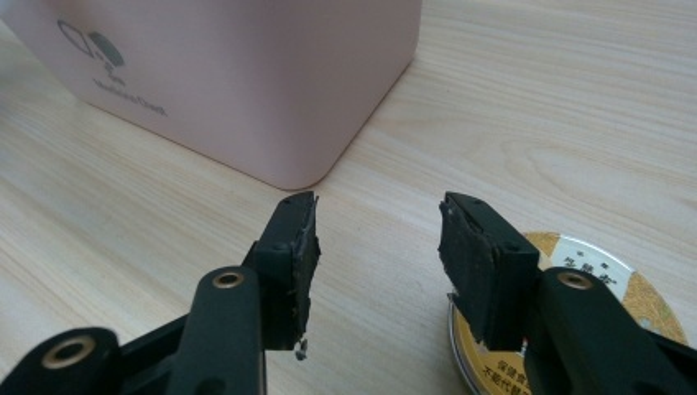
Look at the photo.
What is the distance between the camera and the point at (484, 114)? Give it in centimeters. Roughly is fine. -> 21 centimeters
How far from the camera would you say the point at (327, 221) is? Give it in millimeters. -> 172 millimeters
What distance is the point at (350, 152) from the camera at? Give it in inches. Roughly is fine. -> 8 inches
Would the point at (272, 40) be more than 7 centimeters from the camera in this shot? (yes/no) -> yes
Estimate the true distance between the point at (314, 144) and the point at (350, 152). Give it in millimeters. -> 36 millimeters
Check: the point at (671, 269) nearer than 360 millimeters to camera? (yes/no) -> yes
